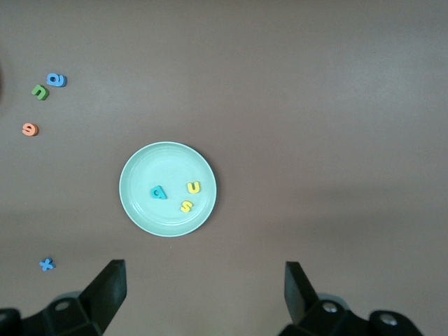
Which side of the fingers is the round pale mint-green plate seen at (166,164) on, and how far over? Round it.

left 11 centimetres

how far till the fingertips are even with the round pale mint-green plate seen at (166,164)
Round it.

41 centimetres

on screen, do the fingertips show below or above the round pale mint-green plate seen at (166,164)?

below

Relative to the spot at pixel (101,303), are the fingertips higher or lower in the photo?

higher

